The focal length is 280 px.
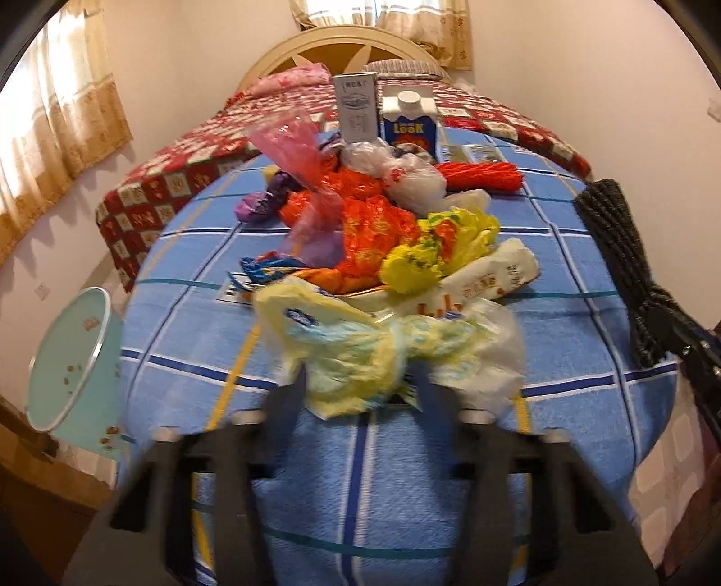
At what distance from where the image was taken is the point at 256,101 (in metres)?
1.41

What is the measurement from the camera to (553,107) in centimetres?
130.2

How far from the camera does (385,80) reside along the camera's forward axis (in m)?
1.53

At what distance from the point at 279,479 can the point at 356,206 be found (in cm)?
18.0

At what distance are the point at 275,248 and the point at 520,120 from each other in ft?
2.53

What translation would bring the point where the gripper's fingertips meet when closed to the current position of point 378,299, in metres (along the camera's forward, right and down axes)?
(0.031, 0.011, -0.033)

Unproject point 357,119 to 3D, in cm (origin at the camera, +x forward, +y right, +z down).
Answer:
(32.1, -0.5, -23.9)

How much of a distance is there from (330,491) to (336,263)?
0.14m

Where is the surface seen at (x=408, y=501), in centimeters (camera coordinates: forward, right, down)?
(9.3, 2.0, 8.6)

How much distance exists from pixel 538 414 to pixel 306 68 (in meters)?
2.41

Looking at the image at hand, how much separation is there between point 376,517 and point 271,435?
0.203 ft

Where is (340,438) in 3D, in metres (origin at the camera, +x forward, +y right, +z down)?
(0.117, -0.009, 0.066)

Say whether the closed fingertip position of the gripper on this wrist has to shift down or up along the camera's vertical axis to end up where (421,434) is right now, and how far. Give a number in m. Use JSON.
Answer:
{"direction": "down", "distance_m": 0.029}

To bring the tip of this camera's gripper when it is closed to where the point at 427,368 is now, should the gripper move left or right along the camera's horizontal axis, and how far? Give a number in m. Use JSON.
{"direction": "right", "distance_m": 0.028}

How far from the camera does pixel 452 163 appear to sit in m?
0.27

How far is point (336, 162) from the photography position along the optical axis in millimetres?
251

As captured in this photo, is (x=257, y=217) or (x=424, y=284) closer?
(x=424, y=284)

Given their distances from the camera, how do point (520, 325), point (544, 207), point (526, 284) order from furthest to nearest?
point (544, 207), point (526, 284), point (520, 325)

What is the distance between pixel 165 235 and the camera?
0.27 meters

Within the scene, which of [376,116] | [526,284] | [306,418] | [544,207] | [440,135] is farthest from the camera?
[440,135]

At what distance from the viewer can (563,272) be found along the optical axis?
0.593 feet

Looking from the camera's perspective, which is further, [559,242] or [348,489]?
[559,242]

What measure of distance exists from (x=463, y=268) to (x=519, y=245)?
0.166 feet

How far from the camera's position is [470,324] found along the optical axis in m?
0.12

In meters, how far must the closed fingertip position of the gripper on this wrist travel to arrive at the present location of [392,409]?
0.03

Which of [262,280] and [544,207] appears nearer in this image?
[262,280]

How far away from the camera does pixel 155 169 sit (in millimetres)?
616
